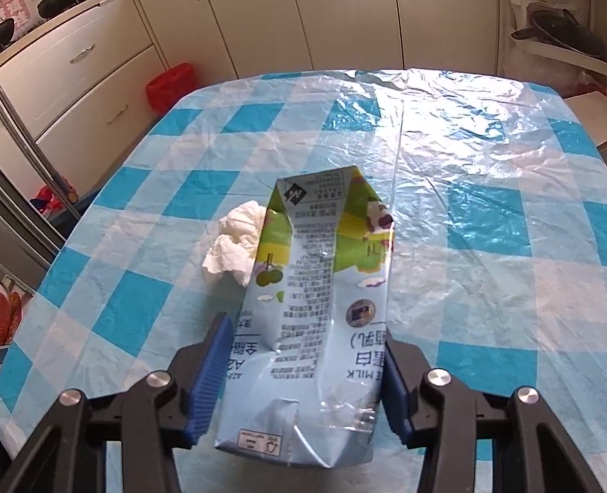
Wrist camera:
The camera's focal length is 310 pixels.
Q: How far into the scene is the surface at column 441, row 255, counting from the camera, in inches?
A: 6.5 in.
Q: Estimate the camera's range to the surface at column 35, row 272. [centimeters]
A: 46.3 cm.
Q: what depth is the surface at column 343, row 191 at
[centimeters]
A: 13.0 cm.
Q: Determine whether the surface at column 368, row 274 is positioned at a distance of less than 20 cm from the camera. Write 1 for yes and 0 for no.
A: 1
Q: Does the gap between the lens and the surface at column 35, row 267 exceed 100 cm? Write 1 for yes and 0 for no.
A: 0
